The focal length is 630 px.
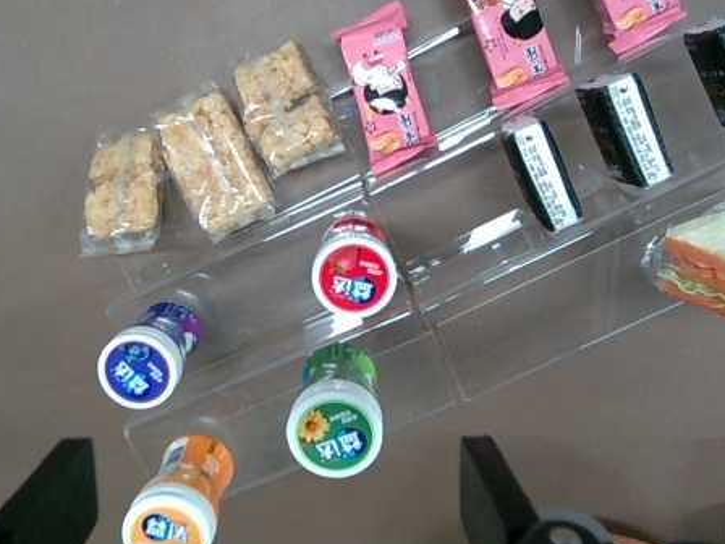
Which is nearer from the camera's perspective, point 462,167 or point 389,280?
point 389,280

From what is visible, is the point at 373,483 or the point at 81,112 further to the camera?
the point at 373,483

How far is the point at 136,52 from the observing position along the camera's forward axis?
0.53 meters

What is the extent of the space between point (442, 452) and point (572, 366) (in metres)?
0.15

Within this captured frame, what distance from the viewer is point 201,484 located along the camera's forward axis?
15.65 inches

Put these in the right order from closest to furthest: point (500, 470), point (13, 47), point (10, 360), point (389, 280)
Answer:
1. point (500, 470)
2. point (389, 280)
3. point (13, 47)
4. point (10, 360)

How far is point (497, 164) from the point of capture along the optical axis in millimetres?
555

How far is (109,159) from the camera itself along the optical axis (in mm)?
520

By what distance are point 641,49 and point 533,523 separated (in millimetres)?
446

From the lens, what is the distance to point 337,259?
0.40 meters

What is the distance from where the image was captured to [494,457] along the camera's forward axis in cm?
13.1

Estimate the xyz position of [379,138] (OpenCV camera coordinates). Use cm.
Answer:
(1.3, -10.5, 48.6)

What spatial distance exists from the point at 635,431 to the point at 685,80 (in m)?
0.32

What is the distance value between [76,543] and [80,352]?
1.684ft

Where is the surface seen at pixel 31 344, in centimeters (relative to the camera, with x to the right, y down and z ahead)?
(-32.4, 7.1, 59.4)

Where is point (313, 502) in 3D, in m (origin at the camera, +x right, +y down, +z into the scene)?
(-0.050, 0.229, 0.634)

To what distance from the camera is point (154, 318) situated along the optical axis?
0.45m

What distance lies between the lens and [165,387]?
42.1 centimetres

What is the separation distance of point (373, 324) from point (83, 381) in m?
0.29

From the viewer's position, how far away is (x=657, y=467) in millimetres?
624

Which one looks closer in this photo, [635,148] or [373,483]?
[635,148]

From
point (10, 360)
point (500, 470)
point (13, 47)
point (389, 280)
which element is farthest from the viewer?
point (10, 360)

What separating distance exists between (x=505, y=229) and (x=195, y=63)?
314 mm
